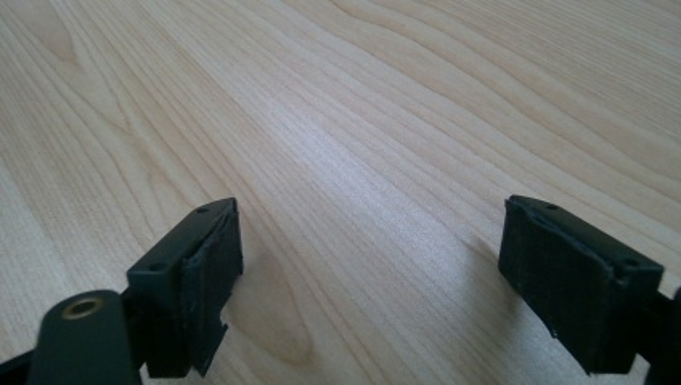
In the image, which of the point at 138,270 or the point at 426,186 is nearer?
the point at 138,270

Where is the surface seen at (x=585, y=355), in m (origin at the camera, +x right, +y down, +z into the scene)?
(0.045, 0.030, 0.064)

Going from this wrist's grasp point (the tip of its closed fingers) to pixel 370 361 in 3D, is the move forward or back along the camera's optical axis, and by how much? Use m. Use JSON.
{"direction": "back", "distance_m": 0.021}

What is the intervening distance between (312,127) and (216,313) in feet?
0.253

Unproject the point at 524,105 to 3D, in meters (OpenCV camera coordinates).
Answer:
(0.071, -0.034, 0.134)

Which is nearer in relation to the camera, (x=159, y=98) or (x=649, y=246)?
(x=649, y=246)

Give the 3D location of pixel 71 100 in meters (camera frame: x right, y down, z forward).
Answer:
(-0.105, -0.036, 0.135)

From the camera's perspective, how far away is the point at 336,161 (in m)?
0.122

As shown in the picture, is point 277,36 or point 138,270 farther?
point 277,36

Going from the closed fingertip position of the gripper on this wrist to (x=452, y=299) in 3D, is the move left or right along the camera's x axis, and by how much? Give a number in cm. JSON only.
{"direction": "right", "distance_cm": 2.3}

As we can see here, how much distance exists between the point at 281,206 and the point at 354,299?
0.037 metres

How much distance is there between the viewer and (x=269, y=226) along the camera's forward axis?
0.110 m

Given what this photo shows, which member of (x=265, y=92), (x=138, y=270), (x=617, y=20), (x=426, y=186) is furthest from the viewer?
(x=617, y=20)

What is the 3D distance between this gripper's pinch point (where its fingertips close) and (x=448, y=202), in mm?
27

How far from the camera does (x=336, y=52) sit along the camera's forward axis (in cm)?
14.9

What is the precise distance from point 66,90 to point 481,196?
0.162 m

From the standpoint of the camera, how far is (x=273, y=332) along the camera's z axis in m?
0.094

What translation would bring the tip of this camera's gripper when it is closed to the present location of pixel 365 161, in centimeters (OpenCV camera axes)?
(0.0, -1.7, 1.0)

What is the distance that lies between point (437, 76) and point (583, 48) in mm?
68

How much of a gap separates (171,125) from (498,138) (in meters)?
0.121

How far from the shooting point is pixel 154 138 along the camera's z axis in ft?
0.414

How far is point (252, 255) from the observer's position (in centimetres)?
10.5

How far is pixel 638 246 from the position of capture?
0.106 metres

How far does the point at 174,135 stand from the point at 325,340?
0.294 ft

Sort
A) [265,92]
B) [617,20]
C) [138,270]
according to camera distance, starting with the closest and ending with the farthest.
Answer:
[138,270] → [265,92] → [617,20]

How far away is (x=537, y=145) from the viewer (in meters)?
0.125

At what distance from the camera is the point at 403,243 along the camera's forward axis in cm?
10.7
